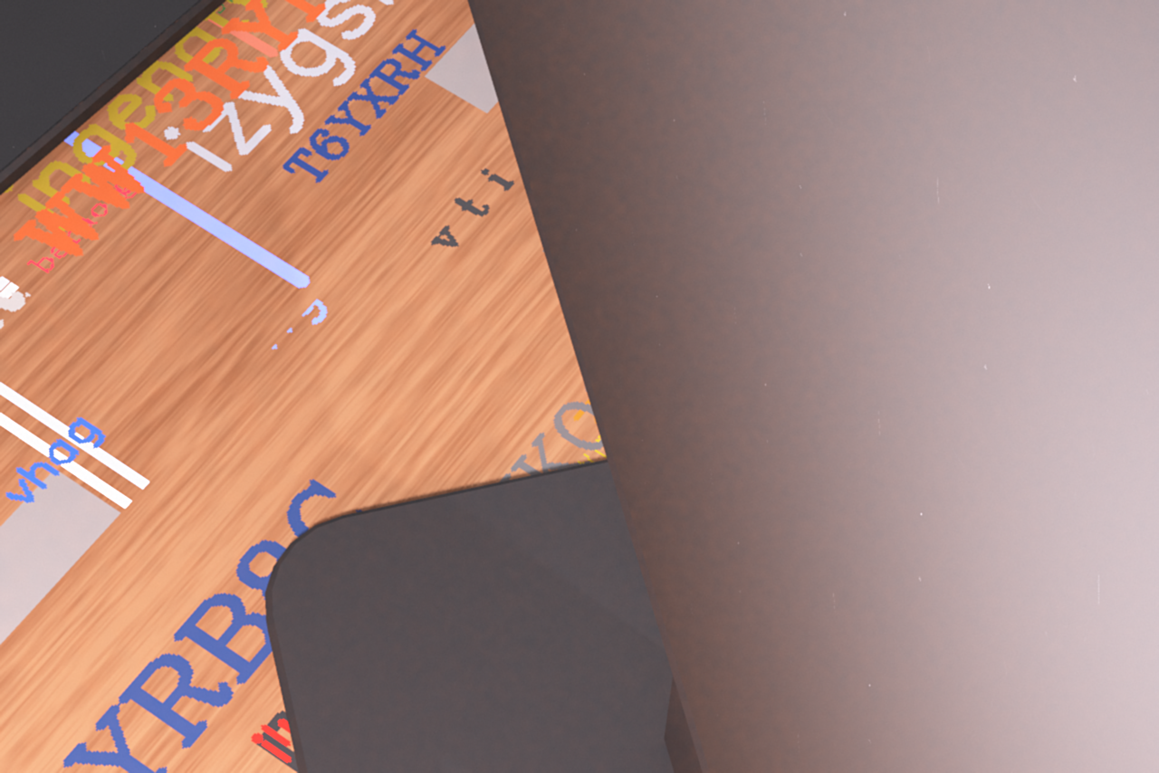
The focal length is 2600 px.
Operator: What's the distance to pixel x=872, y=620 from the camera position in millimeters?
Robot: 382 mm
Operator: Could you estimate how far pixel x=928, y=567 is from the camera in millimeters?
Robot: 347 mm
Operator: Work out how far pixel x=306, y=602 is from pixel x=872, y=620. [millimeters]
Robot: 310 mm
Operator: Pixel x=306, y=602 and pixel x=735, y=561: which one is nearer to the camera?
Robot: Pixel x=735, y=561
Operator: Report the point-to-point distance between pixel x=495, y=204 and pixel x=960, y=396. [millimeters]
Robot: 440 mm
